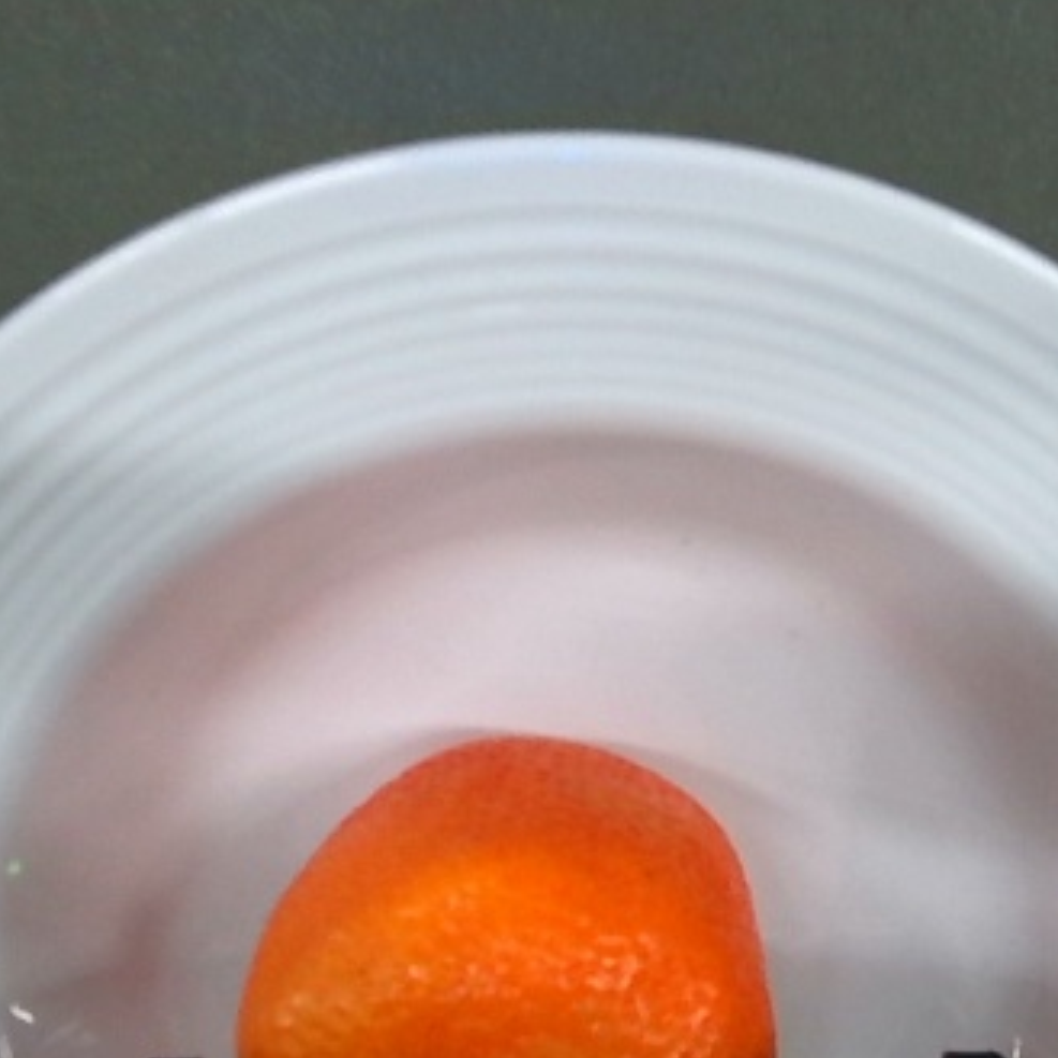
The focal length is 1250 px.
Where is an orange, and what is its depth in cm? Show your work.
Pixel: (512, 1014)
Opposite edges: (239, 1022), (773, 1022)
Span in the image = 773 − 239 = 534 px
True span ≈ 6.1 cm
Distance from the camera = focal length × true span ÷ span in the image = 1250 × 6.1 ÷ 534 = 14.3 cm
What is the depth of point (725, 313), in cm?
14.4
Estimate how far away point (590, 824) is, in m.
0.147
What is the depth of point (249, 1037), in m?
0.141
